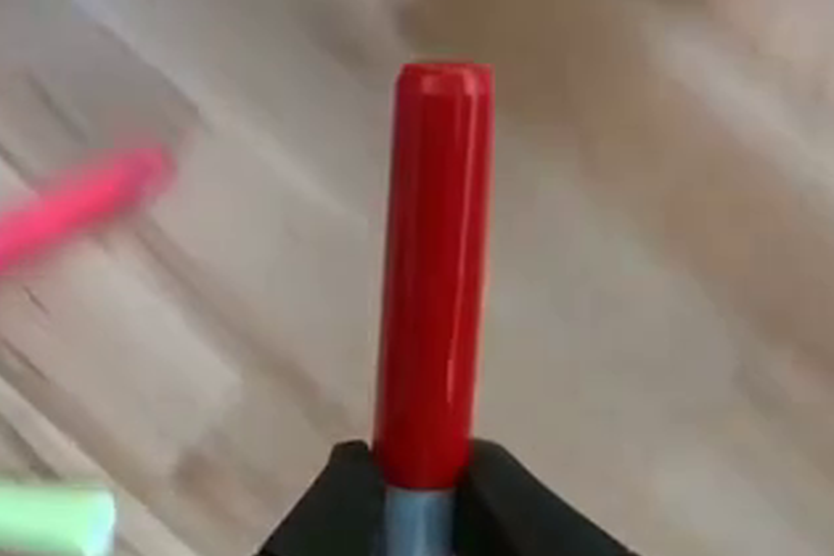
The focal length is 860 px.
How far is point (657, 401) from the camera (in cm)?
20.2
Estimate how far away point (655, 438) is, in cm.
20.3
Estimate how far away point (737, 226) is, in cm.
19.8
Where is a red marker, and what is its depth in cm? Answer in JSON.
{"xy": [446, 99], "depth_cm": 8.5}
